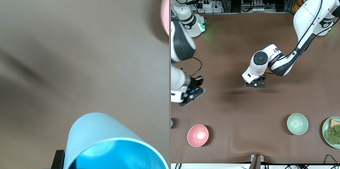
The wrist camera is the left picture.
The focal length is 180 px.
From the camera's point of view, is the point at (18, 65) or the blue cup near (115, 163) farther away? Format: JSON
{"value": "point at (18, 65)"}
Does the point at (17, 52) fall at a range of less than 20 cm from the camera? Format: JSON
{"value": false}
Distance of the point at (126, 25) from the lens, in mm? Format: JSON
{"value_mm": 390}
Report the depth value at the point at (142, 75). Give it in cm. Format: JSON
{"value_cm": 40.9}
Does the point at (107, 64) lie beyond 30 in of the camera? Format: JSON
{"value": false}
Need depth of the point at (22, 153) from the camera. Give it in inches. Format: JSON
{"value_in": 19.0}
